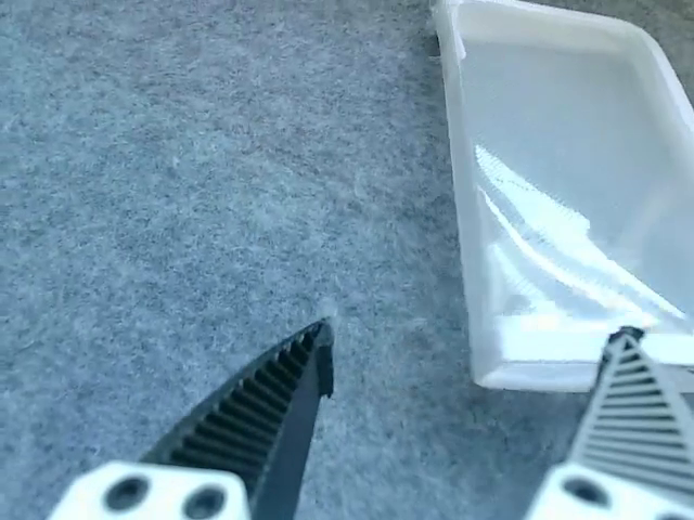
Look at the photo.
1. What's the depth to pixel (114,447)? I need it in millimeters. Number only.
172
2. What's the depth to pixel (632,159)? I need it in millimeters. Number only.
256
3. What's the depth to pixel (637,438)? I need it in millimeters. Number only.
83
